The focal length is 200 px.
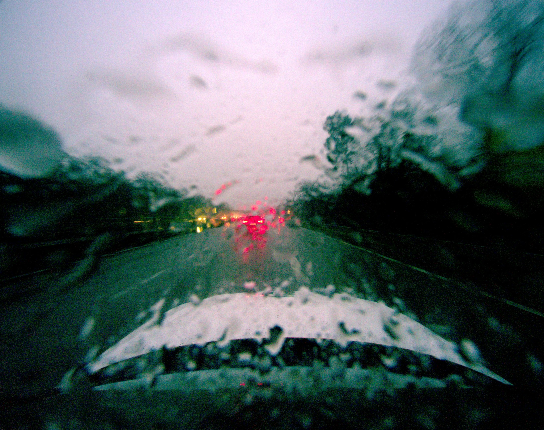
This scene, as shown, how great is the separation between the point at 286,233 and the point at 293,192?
1028cm

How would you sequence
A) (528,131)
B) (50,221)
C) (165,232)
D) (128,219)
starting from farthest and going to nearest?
(165,232), (128,219), (50,221), (528,131)

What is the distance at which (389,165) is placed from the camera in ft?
77.7

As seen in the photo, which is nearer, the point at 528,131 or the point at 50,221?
the point at 528,131

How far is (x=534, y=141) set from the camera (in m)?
5.08

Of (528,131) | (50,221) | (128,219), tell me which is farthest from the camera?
(128,219)

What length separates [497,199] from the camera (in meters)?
5.21

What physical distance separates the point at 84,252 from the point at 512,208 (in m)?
14.2

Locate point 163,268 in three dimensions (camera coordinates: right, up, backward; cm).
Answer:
(-324, -155, -586)

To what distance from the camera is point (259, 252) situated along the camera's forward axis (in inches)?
337

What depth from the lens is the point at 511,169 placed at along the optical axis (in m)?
5.13

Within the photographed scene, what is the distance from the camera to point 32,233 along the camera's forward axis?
7.61 m

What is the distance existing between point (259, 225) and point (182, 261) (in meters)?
9.32

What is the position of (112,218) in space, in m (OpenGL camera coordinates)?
(-8.98, -0.24, -11.18)

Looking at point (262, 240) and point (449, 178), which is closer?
point (449, 178)

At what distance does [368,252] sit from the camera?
8.51 meters

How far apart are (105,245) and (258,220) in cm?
929

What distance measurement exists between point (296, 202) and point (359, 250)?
136 feet

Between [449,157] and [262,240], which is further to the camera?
[262,240]

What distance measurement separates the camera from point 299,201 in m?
50.4

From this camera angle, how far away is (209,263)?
6.66 m

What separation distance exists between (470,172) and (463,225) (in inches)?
57.1

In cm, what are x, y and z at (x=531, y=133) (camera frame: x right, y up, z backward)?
(637, 197, -507)
